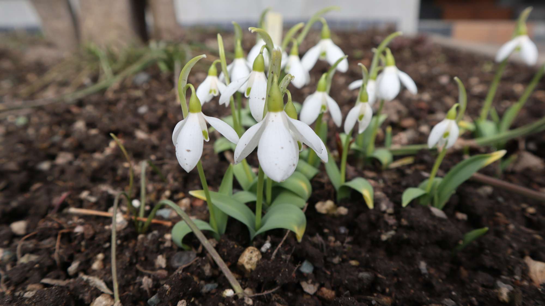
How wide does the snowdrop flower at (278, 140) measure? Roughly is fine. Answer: ~32 mm
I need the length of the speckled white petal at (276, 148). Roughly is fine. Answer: ~21 mm
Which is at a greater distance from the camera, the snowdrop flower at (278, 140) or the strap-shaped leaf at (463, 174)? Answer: the strap-shaped leaf
